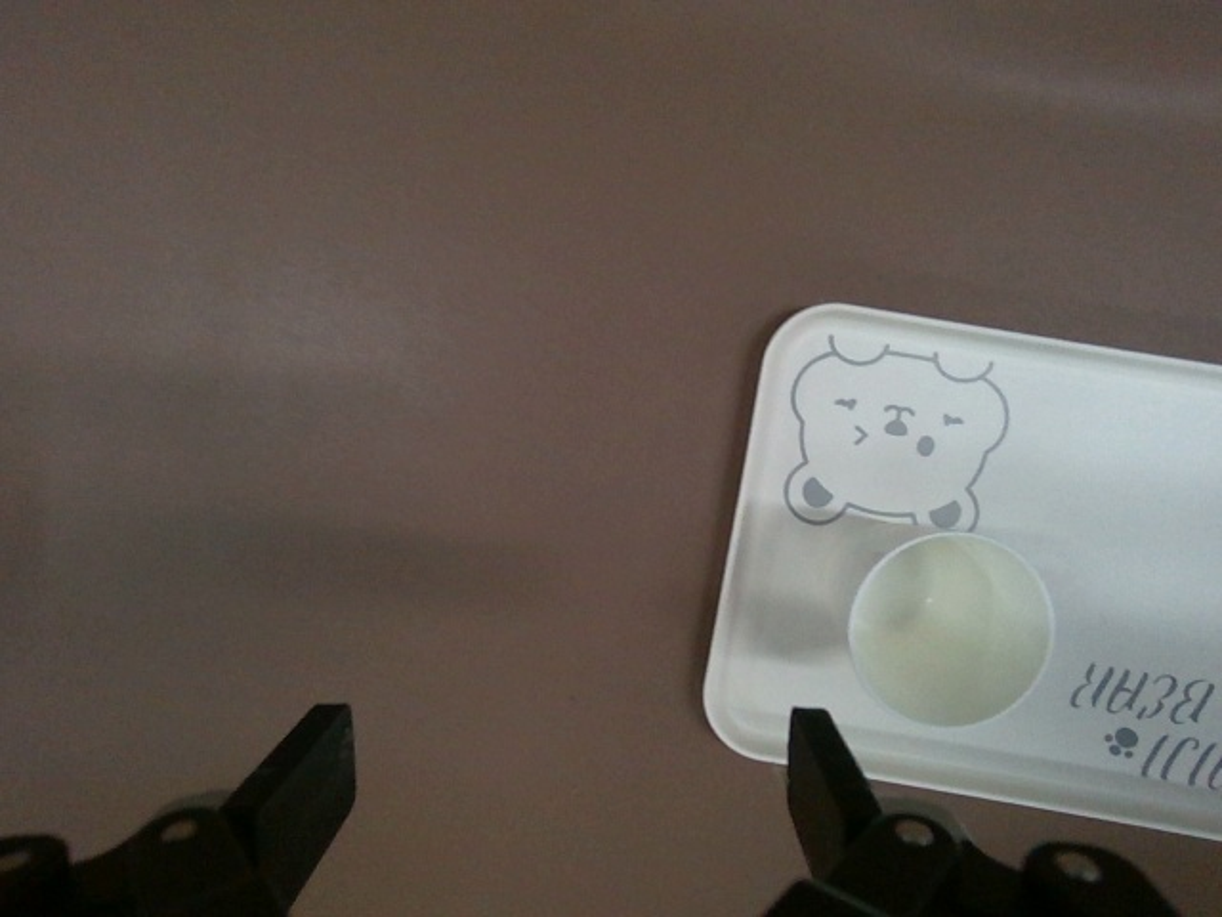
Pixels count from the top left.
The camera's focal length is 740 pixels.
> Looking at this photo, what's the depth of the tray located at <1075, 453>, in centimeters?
35.0
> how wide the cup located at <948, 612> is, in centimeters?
8.8
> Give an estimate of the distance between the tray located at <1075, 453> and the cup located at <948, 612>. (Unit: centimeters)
9.7
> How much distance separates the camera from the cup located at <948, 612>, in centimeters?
35.7
